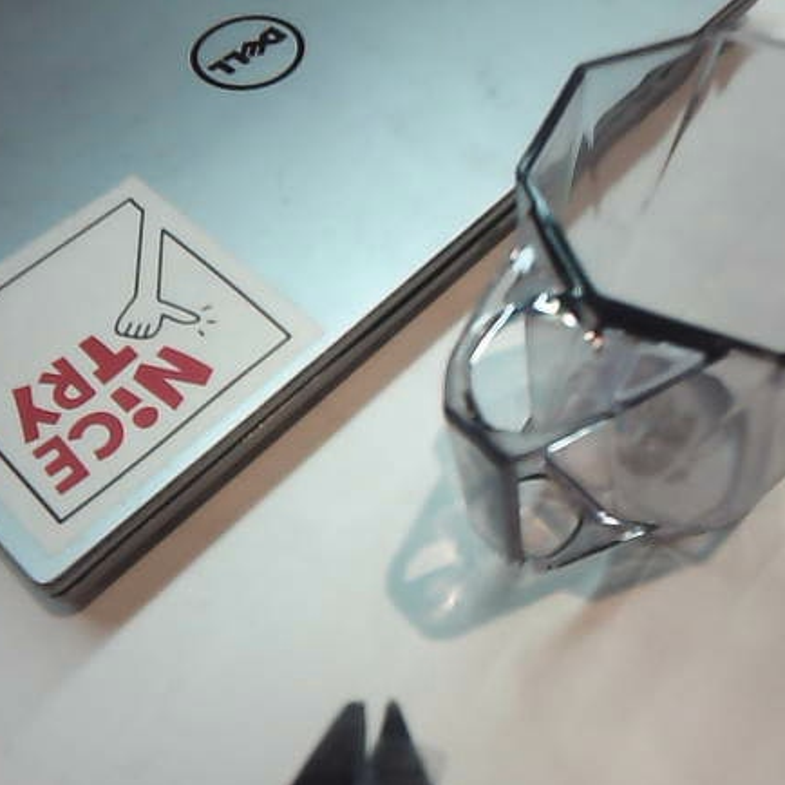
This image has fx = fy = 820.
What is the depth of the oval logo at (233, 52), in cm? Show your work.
True span ≈ 4.0 cm
Endpoints: (190, 52), (302, 52)
Apparent span = 302 − 190 = 112 px
Depth = focal length × true span / apparent span = 820 × 4.0 / 112 = 29.3 cm
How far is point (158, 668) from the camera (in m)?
0.205
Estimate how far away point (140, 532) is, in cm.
21.2
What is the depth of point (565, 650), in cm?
20.5
